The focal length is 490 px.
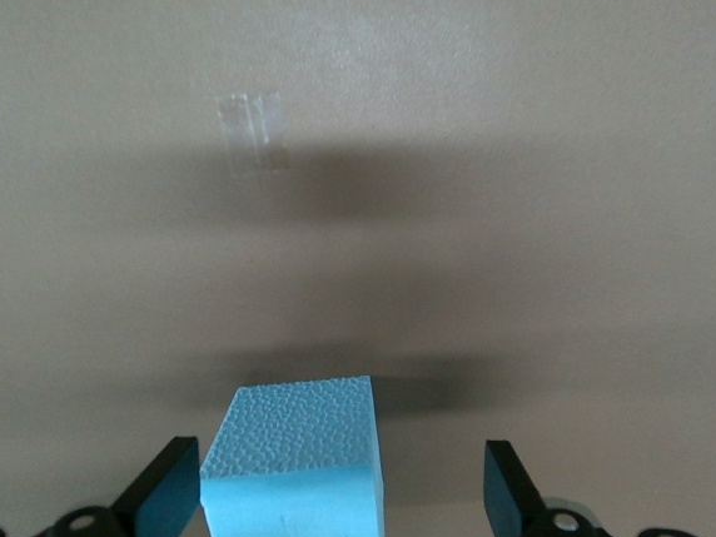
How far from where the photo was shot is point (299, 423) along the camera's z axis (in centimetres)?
18.0

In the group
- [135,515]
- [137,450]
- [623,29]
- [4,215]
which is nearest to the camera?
[135,515]

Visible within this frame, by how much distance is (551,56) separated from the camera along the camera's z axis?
0.169m

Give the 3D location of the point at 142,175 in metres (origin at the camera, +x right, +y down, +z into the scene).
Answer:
(-0.080, -0.035, 0.183)

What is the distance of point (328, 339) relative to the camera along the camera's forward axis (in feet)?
0.683

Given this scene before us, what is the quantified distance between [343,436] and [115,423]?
11.6 centimetres

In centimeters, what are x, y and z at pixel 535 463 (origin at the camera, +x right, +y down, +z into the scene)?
(8.5, 9.4, 23.0)

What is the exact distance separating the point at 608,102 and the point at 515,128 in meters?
0.035

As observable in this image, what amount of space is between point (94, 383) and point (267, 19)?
0.543ft

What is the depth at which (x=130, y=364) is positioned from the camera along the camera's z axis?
0.210m

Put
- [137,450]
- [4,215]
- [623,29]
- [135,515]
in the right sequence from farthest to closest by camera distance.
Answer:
[137,450] > [4,215] > [623,29] > [135,515]

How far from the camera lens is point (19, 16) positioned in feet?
0.538

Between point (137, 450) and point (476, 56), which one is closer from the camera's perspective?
point (476, 56)

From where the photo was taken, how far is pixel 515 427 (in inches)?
8.79

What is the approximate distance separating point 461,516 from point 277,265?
15.7cm

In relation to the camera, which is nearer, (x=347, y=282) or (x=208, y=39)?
(x=208, y=39)

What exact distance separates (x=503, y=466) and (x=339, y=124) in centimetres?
12.4

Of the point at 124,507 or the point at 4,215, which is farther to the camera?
the point at 4,215

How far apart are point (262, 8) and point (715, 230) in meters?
0.194

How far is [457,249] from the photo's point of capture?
0.637ft

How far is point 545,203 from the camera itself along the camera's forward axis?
0.615 ft

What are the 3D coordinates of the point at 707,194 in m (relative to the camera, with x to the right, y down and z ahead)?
(0.139, -0.029, 0.186)

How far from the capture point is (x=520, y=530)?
0.112m
